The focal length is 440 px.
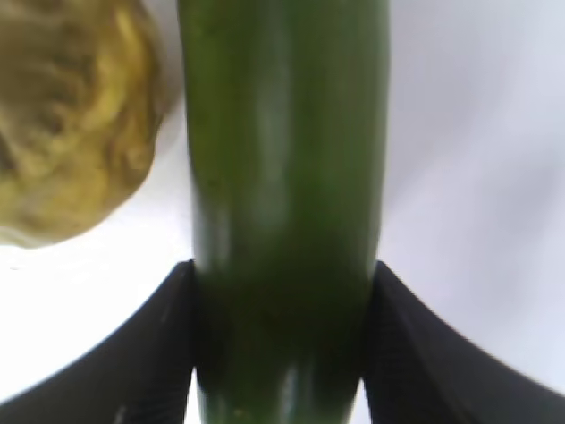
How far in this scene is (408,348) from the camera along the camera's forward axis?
84 millimetres

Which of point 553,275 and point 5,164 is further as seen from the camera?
point 553,275

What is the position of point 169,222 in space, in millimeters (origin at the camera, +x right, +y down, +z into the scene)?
(-39, 3, 151)

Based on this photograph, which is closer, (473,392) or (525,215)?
(473,392)

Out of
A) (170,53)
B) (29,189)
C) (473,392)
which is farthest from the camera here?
(170,53)

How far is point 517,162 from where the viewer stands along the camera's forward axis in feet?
0.479

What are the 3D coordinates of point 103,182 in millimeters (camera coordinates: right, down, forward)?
(-42, -7, 102)

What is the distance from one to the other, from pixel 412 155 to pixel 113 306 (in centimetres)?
11.8

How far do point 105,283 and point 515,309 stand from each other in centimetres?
14.9

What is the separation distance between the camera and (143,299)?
0.160m

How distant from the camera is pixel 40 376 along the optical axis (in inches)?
6.66

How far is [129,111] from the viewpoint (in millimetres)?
98

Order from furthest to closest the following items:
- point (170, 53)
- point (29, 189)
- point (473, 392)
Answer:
point (170, 53) > point (29, 189) > point (473, 392)

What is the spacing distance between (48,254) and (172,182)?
0.051 m

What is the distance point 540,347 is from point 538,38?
0.112 meters

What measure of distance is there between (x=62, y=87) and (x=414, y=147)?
0.105 metres

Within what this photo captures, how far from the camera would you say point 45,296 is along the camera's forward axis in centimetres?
15.9

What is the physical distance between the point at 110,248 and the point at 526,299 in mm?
150

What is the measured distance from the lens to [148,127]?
10.9 cm

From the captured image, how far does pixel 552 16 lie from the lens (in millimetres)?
131

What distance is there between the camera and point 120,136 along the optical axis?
9.9 cm

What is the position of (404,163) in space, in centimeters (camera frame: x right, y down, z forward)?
(4.1, -1.6, 14.6)

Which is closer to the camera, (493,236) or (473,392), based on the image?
(473,392)
